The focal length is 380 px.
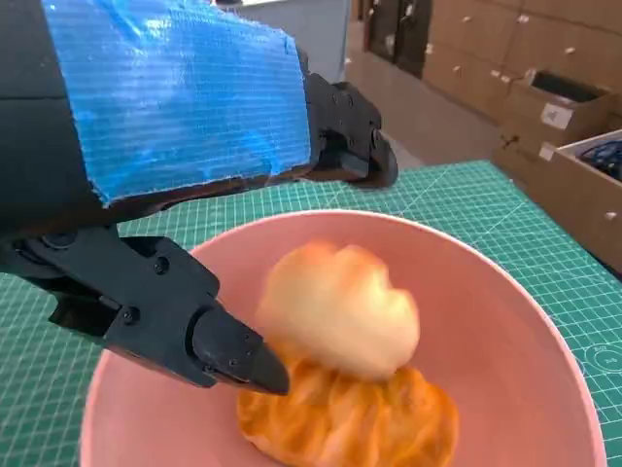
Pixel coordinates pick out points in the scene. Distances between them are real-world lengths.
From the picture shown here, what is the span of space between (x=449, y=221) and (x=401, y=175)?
92 mm

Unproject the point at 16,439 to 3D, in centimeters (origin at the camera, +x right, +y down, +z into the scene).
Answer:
(-17.8, 12.3, 23.0)

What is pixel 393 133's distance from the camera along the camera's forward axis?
2.09m

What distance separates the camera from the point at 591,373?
249 mm

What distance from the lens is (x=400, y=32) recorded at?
2.69m

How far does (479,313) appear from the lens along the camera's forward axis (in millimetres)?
207

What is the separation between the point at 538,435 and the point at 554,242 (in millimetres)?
239

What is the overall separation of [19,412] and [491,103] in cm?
234.9

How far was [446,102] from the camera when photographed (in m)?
2.41

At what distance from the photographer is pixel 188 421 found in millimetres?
178

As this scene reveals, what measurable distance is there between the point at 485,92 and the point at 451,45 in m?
0.39

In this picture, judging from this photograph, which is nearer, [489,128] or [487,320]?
[487,320]

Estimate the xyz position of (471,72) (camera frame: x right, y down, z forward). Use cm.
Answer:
(92.2, -93.0, 215.1)

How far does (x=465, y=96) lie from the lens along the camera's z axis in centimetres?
226.1

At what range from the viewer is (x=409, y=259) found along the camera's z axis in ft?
0.76

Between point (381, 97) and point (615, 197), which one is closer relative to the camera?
point (615, 197)

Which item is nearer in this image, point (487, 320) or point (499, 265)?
point (487, 320)
